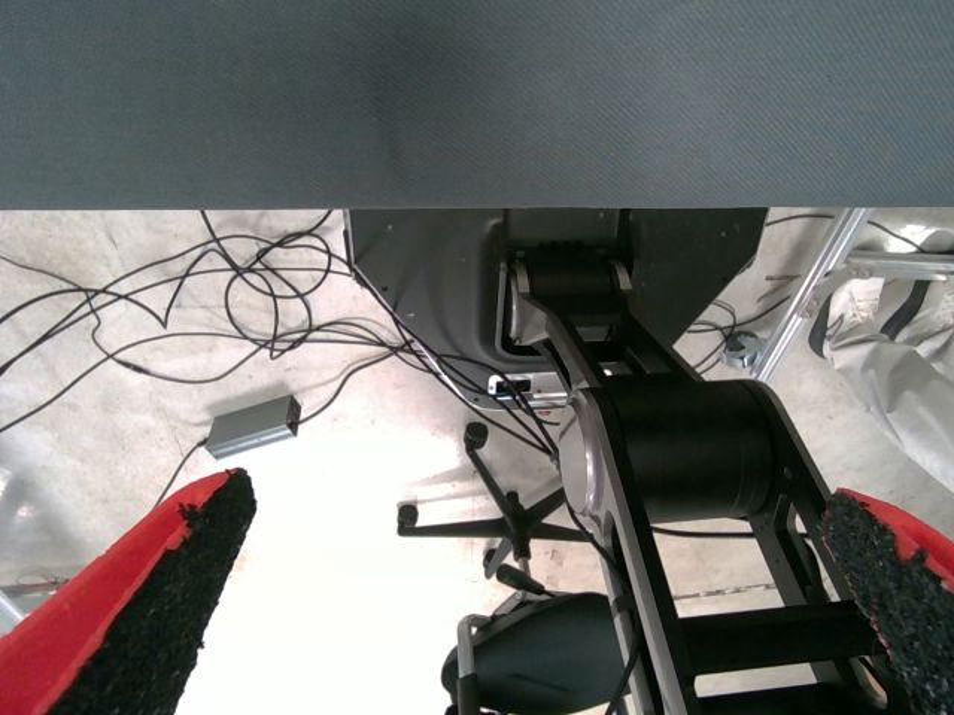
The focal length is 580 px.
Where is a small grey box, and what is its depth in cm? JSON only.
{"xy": [266, 423], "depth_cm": 131.9}
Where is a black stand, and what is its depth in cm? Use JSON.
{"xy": [517, 525], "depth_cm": 158.1}
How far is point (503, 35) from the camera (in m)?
0.135
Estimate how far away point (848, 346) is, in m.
1.273
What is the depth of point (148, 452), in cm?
141.9
